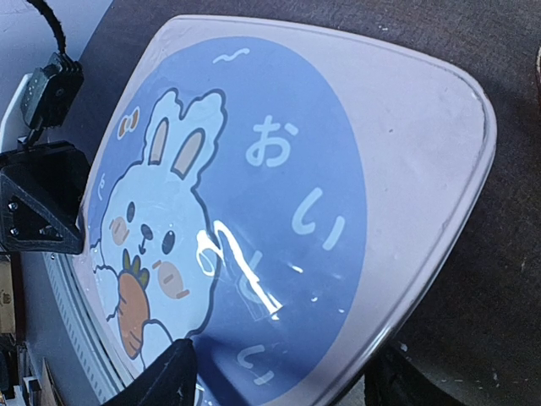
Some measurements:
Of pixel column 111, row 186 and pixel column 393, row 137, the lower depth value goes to pixel column 393, row 137.
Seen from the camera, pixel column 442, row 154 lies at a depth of 6.2 cm.
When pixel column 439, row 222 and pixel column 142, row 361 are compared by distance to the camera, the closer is pixel column 439, row 222.
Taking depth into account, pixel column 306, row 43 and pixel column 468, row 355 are 14.4 cm apart.
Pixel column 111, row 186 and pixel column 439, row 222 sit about 15.0 cm from each other.
